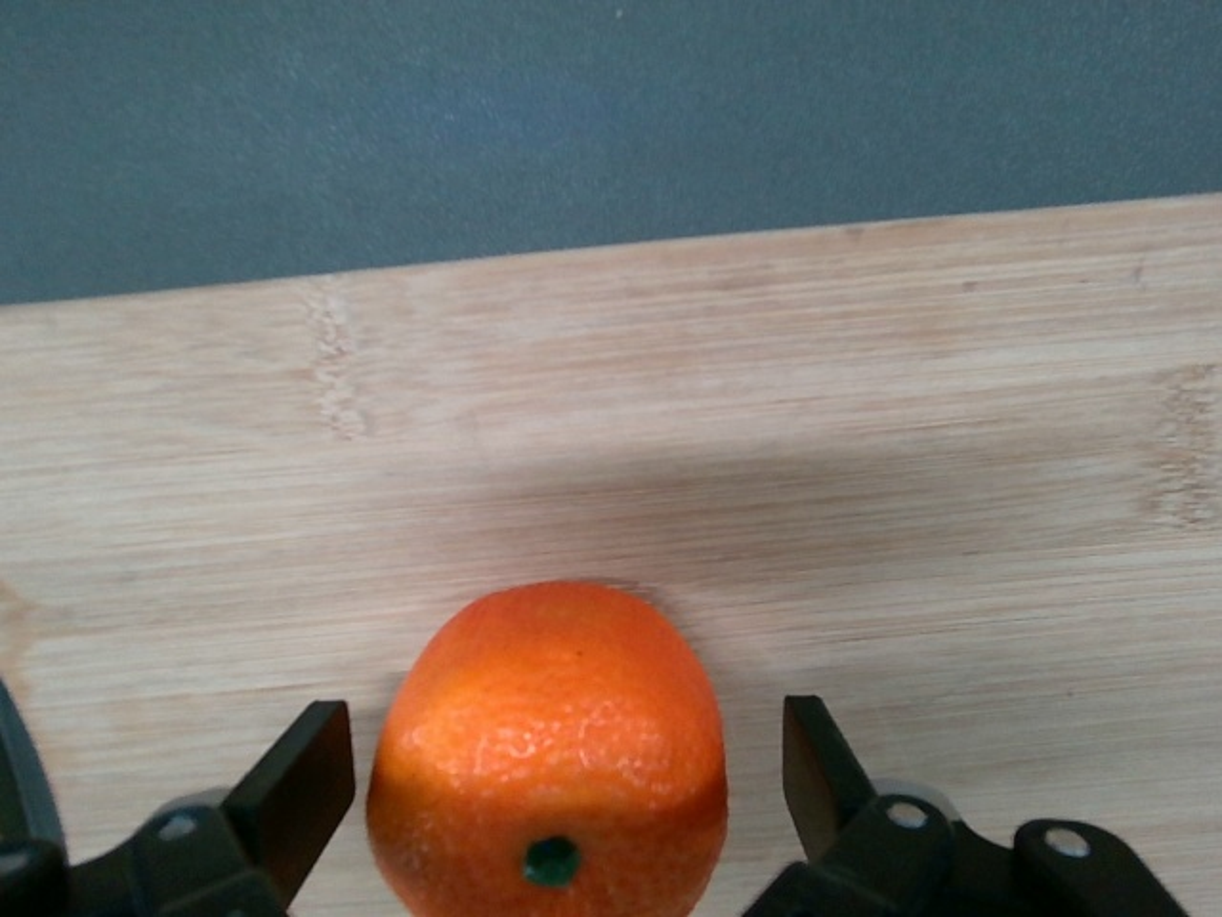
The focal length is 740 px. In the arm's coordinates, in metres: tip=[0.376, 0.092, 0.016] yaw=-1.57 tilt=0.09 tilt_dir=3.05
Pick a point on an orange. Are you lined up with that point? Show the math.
Orange: pixel (550, 736)
Spot straight below the gripper: (570, 746)
Error right in the image ~ 0.001 m
Error up in the image ~ 0.026 m
Image right, in the arm's axes = (cos(yaw), sin(yaw)) = (cos(-1.57), sin(-1.57)) = (0.001, -1.000)
Image up, in the arm's axes = (-sin(yaw), cos(yaw)) = (1.000, 0.001)
Move = error right * image right + error up * image up = 0.001 * (0.001, -1.000) + 0.026 * (1.000, 0.001) = (0.026, -0.001) m
New position = tip + move = (0.376, 0.092) + (0.026, -0.001) = (0.402, 0.091) m
Distance to move = sqrt(0.026**2 + (-0.001)**2) = 0.026 m
Lined up (within 0.02 m)? 0.026 >= 0.02, so no
